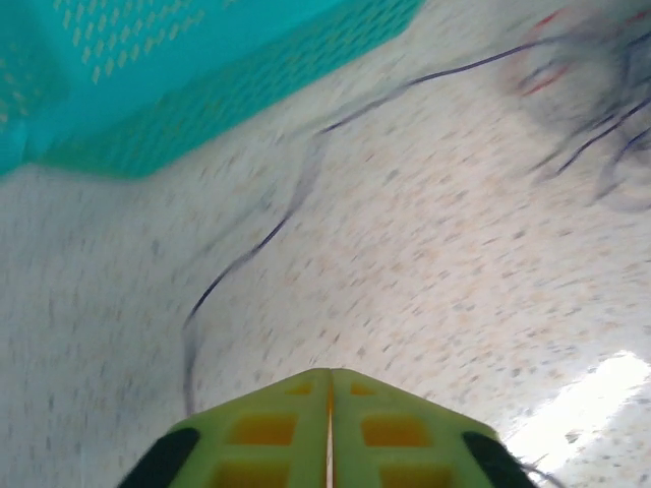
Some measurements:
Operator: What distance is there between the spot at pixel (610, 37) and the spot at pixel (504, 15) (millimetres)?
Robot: 62 mm
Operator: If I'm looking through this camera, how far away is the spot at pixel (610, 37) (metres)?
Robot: 0.230 m
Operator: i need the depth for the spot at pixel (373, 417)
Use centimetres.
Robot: 7.0 cm
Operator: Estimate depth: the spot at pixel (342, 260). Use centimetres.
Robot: 21.0 cm
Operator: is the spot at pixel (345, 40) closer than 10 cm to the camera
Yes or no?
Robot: no
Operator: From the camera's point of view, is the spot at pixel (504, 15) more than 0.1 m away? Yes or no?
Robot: yes
